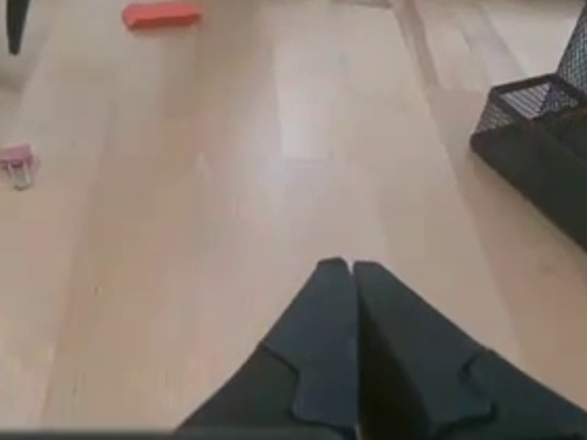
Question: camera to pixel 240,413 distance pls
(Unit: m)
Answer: 0.062 metres.

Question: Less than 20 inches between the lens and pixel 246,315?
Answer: Yep.

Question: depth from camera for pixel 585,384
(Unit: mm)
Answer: 280 millimetres.

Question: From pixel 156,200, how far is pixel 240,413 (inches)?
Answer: 10.6 inches.

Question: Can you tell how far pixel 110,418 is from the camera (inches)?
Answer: 9.5 inches.

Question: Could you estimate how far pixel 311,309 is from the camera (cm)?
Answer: 8.6 centimetres.

